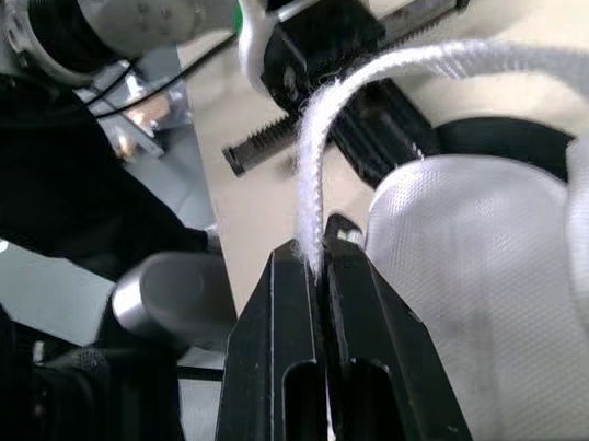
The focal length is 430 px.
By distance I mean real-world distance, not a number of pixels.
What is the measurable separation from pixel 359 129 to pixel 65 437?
0.250 m

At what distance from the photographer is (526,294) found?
112mm

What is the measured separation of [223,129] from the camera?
0.941 ft

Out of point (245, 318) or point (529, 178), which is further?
point (529, 178)

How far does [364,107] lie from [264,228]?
8.2 cm

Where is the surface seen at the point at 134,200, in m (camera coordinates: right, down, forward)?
(-0.329, -0.039, 0.866)

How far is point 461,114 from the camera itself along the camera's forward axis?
20.2cm

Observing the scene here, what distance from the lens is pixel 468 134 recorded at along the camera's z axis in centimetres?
18.8

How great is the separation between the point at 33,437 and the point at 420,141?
263 millimetres

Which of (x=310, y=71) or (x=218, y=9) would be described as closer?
(x=310, y=71)

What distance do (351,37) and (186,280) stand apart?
29.8 cm

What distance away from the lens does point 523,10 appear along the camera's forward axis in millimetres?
216

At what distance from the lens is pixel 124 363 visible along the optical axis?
1.073ft

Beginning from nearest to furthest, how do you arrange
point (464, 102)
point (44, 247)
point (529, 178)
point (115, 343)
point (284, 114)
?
1. point (529, 178)
2. point (464, 102)
3. point (284, 114)
4. point (115, 343)
5. point (44, 247)

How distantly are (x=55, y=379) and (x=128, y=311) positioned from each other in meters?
0.103

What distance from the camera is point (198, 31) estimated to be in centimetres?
23.8

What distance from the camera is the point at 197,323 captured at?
1.280 ft

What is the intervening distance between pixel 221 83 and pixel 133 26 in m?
0.090

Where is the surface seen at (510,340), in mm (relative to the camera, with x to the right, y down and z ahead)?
(54, 30, 107)

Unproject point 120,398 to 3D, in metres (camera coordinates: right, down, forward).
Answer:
(-0.125, 0.129, 0.302)

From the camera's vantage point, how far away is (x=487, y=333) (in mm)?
111

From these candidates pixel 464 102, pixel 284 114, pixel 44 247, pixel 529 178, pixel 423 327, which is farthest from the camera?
pixel 44 247

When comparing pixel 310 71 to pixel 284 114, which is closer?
pixel 310 71
